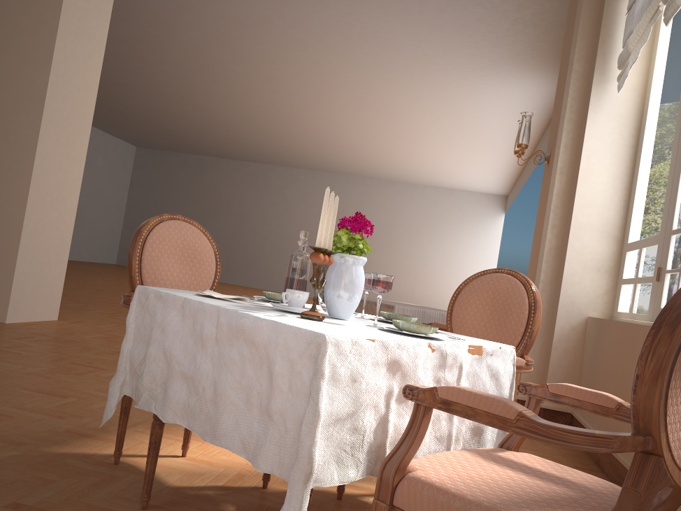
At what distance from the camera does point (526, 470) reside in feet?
4.56

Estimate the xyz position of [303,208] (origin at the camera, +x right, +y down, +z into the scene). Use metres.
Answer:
(-1.19, -1.49, 19.69)

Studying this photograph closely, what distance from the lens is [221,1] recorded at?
7.90m

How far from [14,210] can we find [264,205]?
49.3 feet

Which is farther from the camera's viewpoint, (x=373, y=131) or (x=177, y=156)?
(x=177, y=156)

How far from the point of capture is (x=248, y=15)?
8.18 m

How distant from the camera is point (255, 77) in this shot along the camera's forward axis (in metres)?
10.9

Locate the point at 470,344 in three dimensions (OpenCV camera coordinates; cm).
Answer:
(34, 23, 159)

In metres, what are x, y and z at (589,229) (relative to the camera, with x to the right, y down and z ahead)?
(1.70, -0.18, 4.23)

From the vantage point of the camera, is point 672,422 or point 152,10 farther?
point 152,10

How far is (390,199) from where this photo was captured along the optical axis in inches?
757

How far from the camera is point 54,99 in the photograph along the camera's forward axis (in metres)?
5.09

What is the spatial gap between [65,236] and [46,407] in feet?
10.0

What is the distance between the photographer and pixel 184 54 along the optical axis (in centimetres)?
1023

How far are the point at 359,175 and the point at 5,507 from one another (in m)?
17.8

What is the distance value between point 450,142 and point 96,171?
11283mm

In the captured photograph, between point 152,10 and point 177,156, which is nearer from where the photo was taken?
point 152,10

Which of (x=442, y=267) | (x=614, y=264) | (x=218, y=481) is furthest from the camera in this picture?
(x=442, y=267)

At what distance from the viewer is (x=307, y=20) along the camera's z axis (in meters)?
8.05

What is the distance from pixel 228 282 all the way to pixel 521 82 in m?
13.1

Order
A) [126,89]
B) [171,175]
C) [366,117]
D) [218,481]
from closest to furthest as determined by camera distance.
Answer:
[218,481], [366,117], [126,89], [171,175]

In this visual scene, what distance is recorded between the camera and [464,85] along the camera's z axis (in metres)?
9.54

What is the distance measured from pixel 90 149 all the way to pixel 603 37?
16.9m
